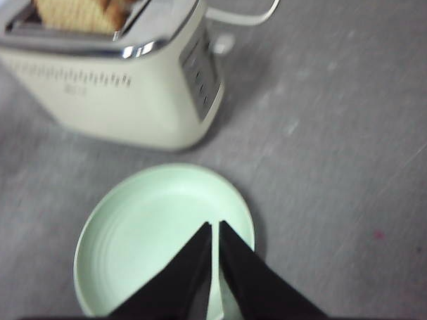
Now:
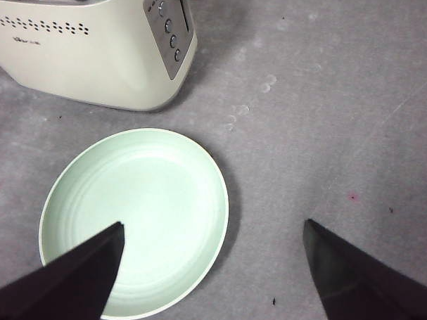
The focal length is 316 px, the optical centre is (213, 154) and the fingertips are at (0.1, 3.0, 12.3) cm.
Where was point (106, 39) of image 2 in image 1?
[145, 90]
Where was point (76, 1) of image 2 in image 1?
[121, 60]
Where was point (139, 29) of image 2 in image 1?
[174, 82]
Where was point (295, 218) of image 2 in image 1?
[320, 255]
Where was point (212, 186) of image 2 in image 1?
[238, 221]
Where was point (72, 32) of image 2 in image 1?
[115, 85]
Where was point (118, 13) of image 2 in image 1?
[157, 69]
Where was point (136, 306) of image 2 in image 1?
out of view
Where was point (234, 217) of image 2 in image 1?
[260, 251]
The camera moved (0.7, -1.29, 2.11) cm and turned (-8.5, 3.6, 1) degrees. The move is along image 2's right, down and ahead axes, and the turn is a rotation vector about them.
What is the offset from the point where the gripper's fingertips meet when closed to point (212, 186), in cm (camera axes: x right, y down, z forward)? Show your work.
Match in image 1: (238, 221)
Lens distortion: small
With the camera's turn undone = (238, 221) rotated by (8.5, -3.6, -1) degrees = (218, 173)
Disparity in y = 173 − 186 = -13 px
Pixels from centre = 173 − 154 = 19 px
Depth = (focal length × move down − pixels from centre × move ahead) ÷ disparity = (316 × (-1.29) − 19 × 2.11) ÷ (-13) = (-407.64 − 40.09) ÷ (-13) = -447.73 ÷ (-13) = 34.4 cm
Right of the camera = (x − centre x) × depth ÷ focal length = (212 − 213) × 34.4 ÷ 316 = -0.1 cm
Down from the camera = (y − centre y) × depth ÷ focal length = (186 − 154) × 34.4 ÷ 316 = 3.5 cm
Offset = (right, down, depth) − fingertips = (-0.1, 3.5, 34.4) − (0.1, 3.0, 12.3) = (-0.2, 0.5, 22.1) cm
Would closing now pinch that exact spot? no
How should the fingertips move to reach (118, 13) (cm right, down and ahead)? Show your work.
Match in image 1: (157, 69)
Lens distortion: small, but the point shifts too little to triangulate reliably
Estimated depth ≈ 27.2 cm
Right of the camera = (x − centre x) × depth ÷ focal length = (118 − 213) × 27.2 ÷ 316 = -8.2 cm
Down from the camera = (y − centre y) × depth ÷ focal length = (13 − 154) × 27.2 ÷ 316 = -12.1 cm
Offset = (right, down, depth) − fingertips = (-8.2, -12.1, 27.2) − (0.1, 3.0, 12.3) = (-8.3, -15.1, 14.9) cm
Would closing now pinch that exact spot? no
